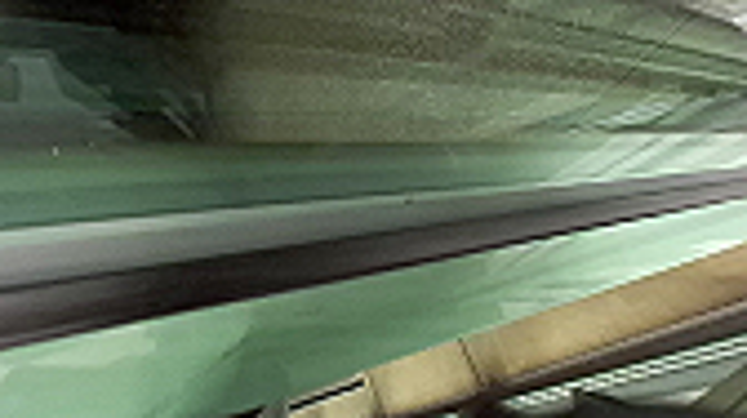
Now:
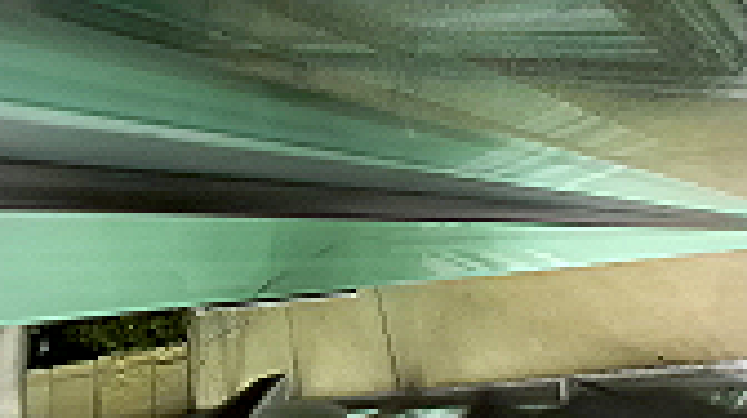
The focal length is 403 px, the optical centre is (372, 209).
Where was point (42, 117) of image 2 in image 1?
out of view
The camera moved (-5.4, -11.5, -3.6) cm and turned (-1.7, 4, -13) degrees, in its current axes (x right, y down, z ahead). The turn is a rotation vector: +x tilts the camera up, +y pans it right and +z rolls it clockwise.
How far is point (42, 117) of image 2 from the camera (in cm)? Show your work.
Match in image 1: out of view, so can't triangulate
Estimated depth ≈ 10.7 cm
